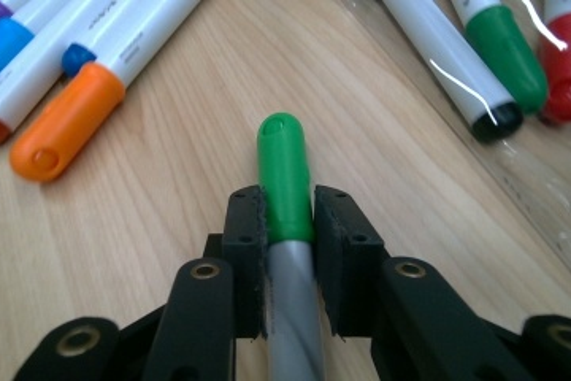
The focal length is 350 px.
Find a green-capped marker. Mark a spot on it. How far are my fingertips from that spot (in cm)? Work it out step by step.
Where the fingertips would meet: pixel (286, 217), depth ~ 11.2 cm
Green-capped marker: pixel (284, 167), depth ~ 9.7 cm
Ahead = object depth - fingertip depth = 9.7 - 11.2 = -1.5 cm
Right of the fingertips ~ -0.2 cm
Down from the fingertips ~ -1.5 cm
Distance = sqrt(ahead**2 + right**2 + down**2) = sqrt((-1.5)**2 + (-0.2)**2 + (-1.5)**2) = 2.1 cm
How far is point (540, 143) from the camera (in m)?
0.128
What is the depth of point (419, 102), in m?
0.137
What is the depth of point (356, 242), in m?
0.071
